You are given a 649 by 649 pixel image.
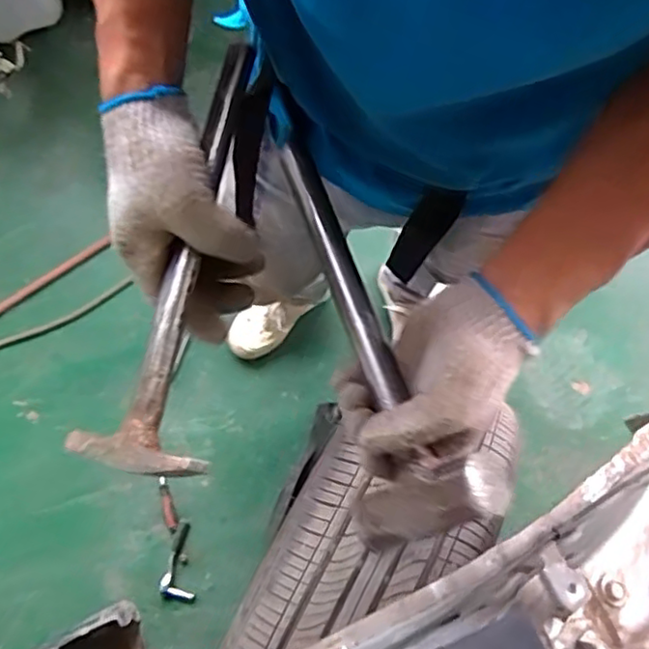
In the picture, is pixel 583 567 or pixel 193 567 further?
pixel 193 567

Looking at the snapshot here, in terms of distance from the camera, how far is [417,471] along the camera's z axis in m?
0.42

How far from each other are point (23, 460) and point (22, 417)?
0.291ft

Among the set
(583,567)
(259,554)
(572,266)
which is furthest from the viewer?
(259,554)

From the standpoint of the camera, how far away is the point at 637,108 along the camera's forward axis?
375mm

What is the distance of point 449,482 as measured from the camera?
1.291 feet

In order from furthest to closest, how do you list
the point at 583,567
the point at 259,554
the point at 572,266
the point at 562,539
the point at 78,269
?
the point at 78,269 > the point at 259,554 > the point at 562,539 > the point at 583,567 > the point at 572,266

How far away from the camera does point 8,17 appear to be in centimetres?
140.3

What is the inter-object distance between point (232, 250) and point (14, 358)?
1.12m

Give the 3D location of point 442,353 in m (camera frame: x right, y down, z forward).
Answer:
(0.074, 0.018, 0.404)

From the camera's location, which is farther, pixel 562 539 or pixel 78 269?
pixel 78 269

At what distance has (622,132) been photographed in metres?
0.38

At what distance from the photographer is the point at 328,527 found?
682 mm

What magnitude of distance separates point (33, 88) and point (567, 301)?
4.800 feet

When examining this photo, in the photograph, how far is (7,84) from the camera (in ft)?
4.61

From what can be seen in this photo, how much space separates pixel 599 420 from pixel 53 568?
113.6 cm

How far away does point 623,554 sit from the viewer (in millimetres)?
495

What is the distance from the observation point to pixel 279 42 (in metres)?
0.46

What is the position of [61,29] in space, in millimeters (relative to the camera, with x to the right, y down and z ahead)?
(-609, -683, 1483)

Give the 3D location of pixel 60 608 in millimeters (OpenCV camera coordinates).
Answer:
(-515, 554, 1247)

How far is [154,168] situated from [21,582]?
1169 mm

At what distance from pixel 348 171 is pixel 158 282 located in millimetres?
206

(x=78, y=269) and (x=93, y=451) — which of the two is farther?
(x=78, y=269)
